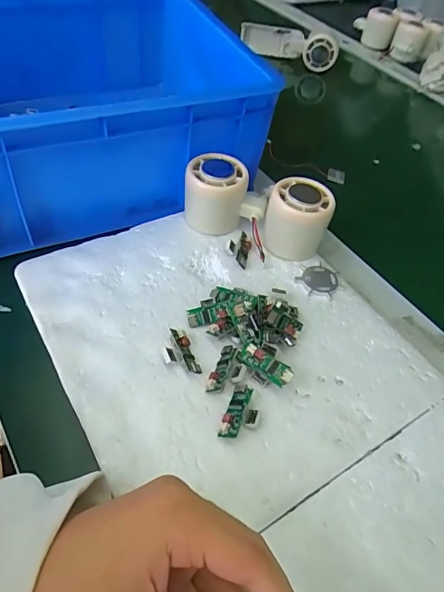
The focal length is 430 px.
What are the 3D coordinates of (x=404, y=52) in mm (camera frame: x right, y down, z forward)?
(318, -426, 751)

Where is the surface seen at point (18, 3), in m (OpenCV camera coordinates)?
(-0.206, -0.297, 0.435)

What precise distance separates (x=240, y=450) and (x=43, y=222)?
10.12 inches

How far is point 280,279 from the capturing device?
380mm

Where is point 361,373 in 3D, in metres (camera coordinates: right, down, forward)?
(0.105, 0.058, 0.325)

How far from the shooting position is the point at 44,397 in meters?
0.302

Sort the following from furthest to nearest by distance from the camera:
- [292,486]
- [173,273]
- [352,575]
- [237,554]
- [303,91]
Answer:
[303,91] > [173,273] > [292,486] > [352,575] > [237,554]

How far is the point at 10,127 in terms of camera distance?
289 mm

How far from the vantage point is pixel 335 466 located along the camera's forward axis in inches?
11.05

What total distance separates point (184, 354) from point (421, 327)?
211 mm

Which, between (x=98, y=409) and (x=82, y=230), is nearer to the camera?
(x=98, y=409)

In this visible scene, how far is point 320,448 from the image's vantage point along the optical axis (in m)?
0.287

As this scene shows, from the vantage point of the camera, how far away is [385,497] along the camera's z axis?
27.1 cm

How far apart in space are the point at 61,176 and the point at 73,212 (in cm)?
4.3

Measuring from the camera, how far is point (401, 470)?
28.3 cm

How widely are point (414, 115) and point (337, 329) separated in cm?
56.0

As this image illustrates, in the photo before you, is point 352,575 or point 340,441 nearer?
point 352,575

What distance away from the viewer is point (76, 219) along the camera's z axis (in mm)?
394

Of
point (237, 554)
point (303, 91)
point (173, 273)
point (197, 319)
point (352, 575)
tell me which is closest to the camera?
point (237, 554)

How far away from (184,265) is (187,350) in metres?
0.092

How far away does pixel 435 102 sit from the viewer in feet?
2.336

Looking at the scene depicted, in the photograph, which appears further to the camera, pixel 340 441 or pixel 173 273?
pixel 173 273

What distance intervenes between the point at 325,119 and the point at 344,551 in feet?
3.866
